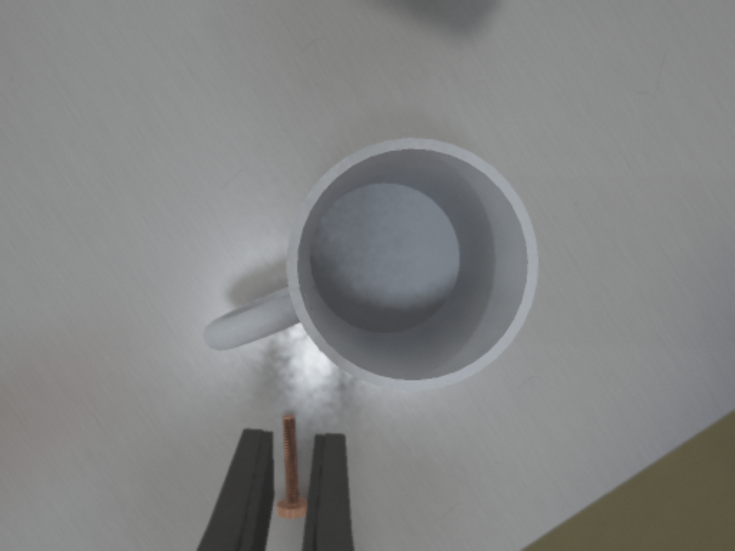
Question: What is the remaining forward travel for the fingers to reach point [550, 9]?
1. 738 mm
2. 411 mm
3. 228 mm
4. 1327 mm
Answer: 3

Question: Distance, please: fingertips to the mug.
1. 53 mm
2. 117 mm
3. 79 mm
4. 175 mm
Answer: 4

Question: Which one is closer to the fingertips here, the bolt or point [376, 23]?
1. the bolt
2. point [376, 23]
Answer: 1

Question: which way to nudge the arm for point [148, 214], left or right
1. right
2. left
Answer: 2

Question: Camera view: point [550, 9] left or right of the gripper?
1. right
2. left
Answer: 1

Question: How far should the end effector advance along its axis to be level with point [148, 214]?
1. 268 mm
2. 172 mm
Answer: 2

